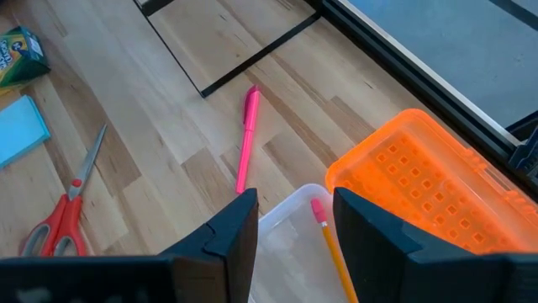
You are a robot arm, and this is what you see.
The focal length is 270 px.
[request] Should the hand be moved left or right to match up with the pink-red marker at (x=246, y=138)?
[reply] left
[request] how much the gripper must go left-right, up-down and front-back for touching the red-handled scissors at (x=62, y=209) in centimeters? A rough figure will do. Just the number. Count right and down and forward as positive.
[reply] [-26, +12, +18]
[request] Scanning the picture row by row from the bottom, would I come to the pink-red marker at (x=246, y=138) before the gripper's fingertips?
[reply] no
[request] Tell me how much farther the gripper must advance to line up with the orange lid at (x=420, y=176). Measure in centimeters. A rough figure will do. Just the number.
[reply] 18
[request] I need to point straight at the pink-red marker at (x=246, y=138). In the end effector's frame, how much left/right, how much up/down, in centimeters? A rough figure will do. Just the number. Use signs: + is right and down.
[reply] [-4, +4]
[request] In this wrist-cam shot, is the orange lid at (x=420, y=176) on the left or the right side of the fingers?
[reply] right
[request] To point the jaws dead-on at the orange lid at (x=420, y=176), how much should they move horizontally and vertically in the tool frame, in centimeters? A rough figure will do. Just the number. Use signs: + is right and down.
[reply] [+15, +7]
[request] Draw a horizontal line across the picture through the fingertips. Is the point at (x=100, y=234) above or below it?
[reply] below
